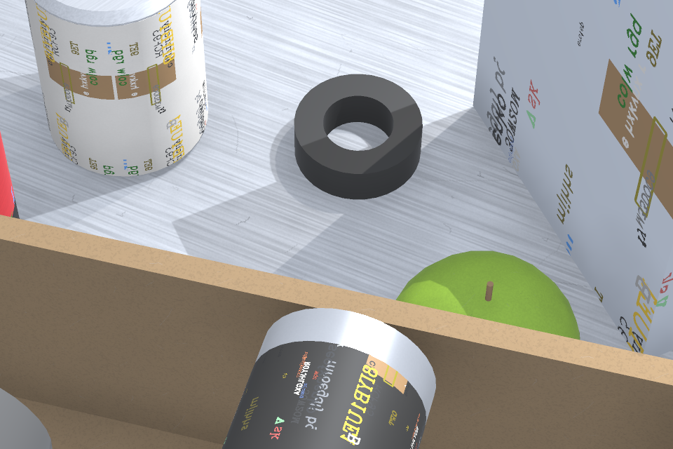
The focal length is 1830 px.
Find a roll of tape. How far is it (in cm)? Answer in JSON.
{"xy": [354, 165], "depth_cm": 81.2}
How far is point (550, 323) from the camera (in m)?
0.71
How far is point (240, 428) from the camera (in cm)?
60.6
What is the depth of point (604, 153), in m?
0.73
